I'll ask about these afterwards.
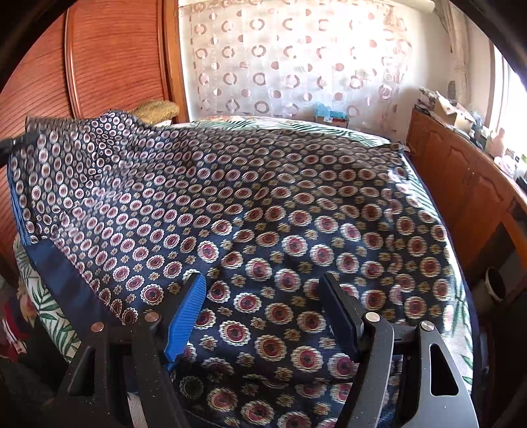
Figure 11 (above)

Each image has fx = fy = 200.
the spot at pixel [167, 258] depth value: 14.6 cm
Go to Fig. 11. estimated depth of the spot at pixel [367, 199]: 16.1 cm
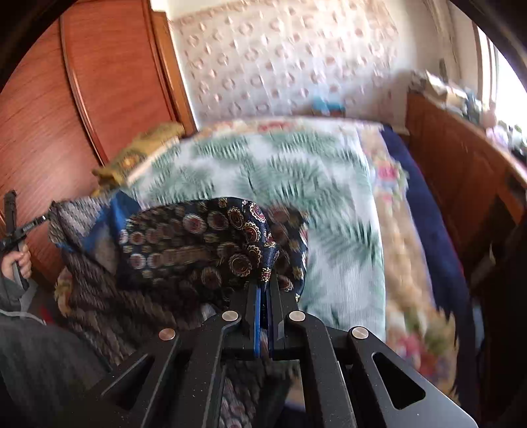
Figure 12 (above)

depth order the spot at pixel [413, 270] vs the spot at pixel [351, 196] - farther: the spot at pixel [413, 270]
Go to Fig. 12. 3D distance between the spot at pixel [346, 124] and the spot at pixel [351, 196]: 122.2 cm
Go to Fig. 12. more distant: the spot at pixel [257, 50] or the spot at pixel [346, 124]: the spot at pixel [257, 50]
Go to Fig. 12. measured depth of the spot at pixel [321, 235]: 22.9 cm
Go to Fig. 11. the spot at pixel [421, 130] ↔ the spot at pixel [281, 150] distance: 190.3 cm
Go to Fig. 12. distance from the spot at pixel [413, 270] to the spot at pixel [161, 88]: 167.8 cm
